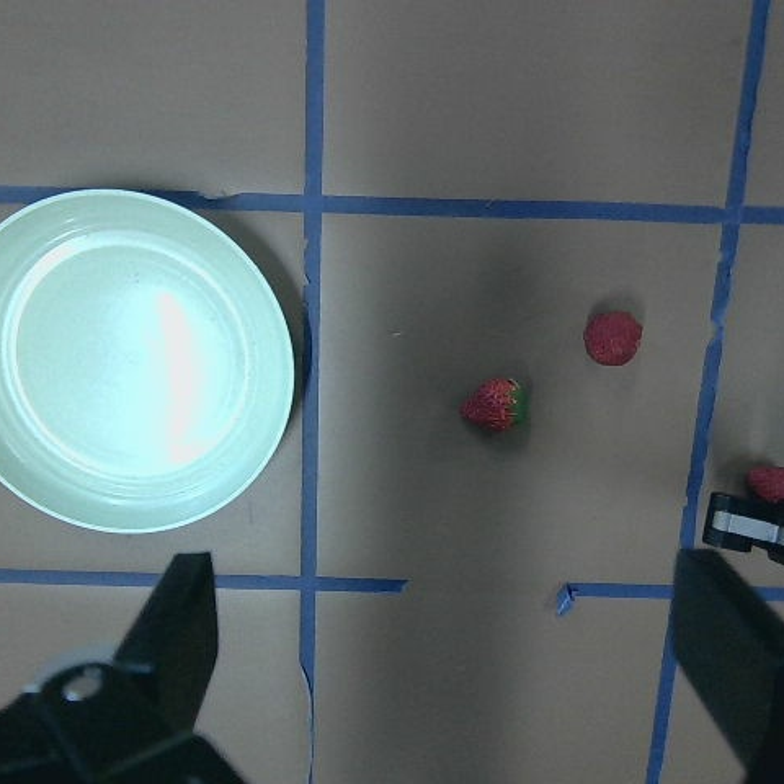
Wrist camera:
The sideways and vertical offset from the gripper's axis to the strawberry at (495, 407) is 1.7 in to the right and 1.1 in down.
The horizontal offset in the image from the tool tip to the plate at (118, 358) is 6.8 in to the left.
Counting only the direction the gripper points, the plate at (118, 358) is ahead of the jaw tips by 11.2 in.
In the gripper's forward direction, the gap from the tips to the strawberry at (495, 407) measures 10.6 in.
